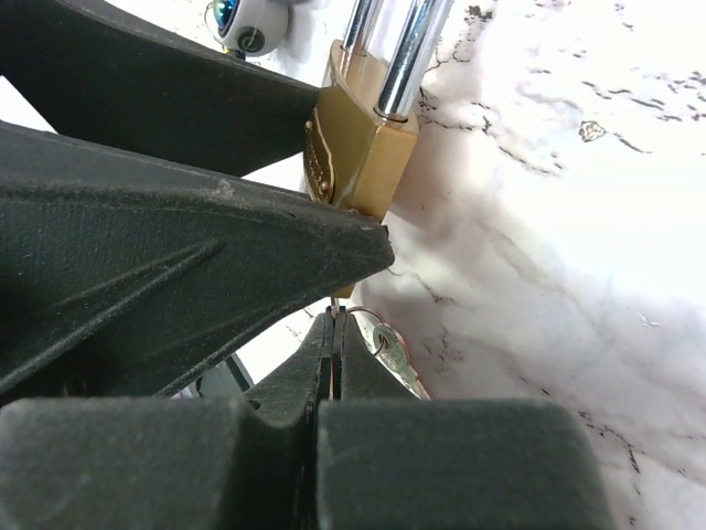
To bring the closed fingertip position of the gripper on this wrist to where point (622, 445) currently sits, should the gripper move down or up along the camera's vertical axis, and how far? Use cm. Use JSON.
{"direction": "down", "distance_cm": 1.8}

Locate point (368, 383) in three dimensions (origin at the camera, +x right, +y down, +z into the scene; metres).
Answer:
(0.003, 0.023, 0.087)

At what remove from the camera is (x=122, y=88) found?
11.5 centimetres

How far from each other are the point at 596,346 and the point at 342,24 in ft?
0.376

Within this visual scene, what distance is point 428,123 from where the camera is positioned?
114mm

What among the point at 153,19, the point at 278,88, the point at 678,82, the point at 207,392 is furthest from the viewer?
the point at 207,392

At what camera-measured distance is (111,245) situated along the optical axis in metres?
0.074

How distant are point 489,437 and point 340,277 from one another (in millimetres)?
64

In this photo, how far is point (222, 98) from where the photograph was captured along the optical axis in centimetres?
12.2

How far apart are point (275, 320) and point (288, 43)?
11.4 centimetres

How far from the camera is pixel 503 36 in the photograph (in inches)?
3.63

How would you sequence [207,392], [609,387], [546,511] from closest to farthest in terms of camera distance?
1. [546,511]
2. [609,387]
3. [207,392]

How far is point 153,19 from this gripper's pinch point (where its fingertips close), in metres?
0.256

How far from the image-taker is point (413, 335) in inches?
5.48

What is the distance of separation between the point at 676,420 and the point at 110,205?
0.352 ft

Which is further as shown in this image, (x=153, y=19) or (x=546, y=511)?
(x=153, y=19)

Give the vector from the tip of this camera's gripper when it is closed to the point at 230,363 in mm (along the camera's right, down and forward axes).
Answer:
(-91, 54, 183)

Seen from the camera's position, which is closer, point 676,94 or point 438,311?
point 676,94

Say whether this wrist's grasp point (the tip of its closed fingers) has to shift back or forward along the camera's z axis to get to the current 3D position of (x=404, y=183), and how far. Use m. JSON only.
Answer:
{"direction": "back", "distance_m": 0.022}

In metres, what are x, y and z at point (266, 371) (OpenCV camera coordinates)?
(-0.053, 0.062, 0.256)

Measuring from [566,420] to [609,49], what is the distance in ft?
0.239

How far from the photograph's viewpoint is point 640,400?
86 mm

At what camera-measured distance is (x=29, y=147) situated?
6.2 cm

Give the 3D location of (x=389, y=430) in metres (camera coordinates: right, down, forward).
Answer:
(0.003, 0.012, 0.033)

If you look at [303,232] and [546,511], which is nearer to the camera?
[546,511]

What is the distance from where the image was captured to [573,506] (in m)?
0.029

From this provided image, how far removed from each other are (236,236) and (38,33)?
0.254 ft
